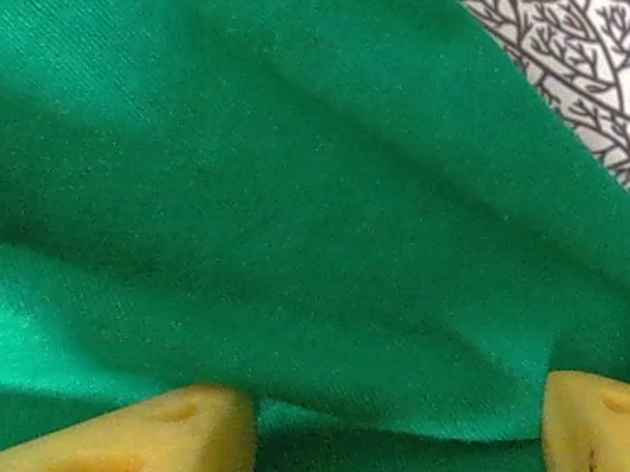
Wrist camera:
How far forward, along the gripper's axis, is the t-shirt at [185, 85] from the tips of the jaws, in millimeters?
15 millimeters
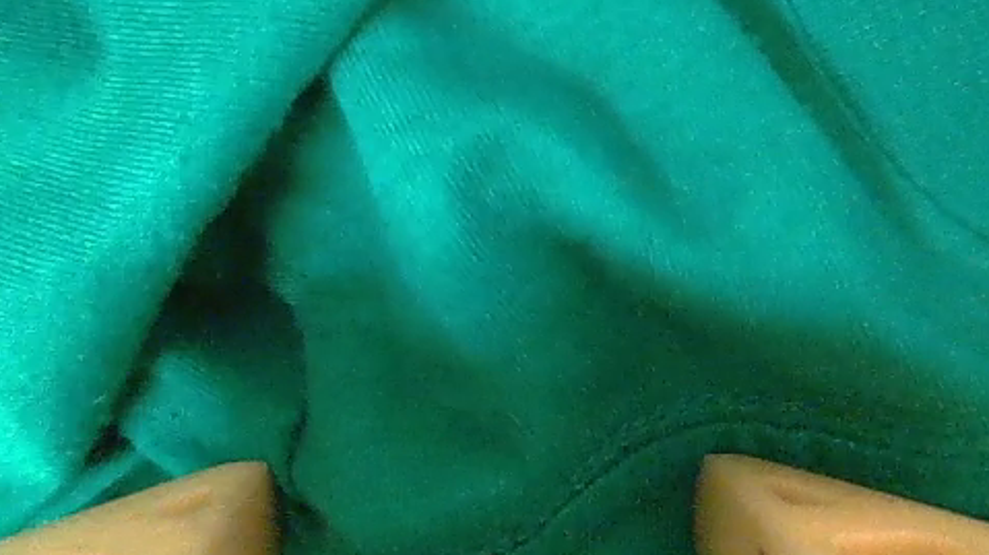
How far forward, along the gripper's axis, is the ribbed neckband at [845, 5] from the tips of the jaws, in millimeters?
17 millimeters
